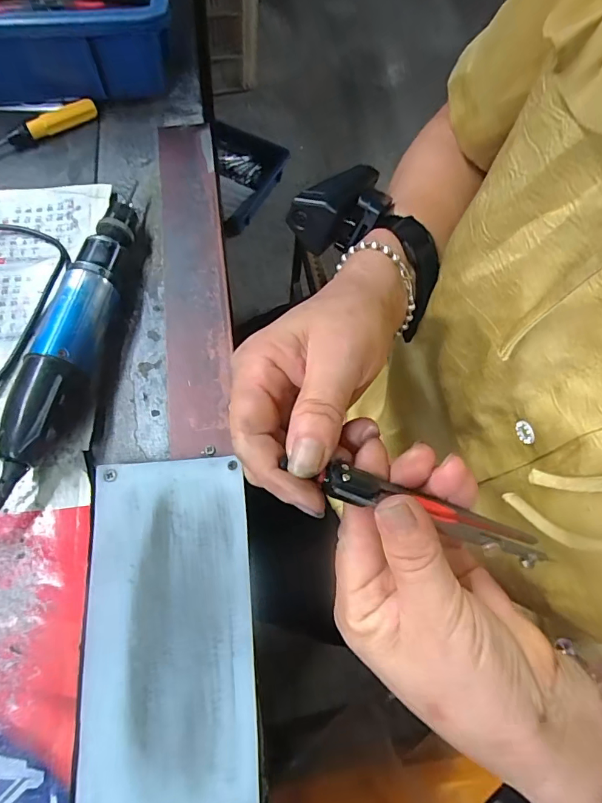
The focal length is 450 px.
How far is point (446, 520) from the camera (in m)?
0.19
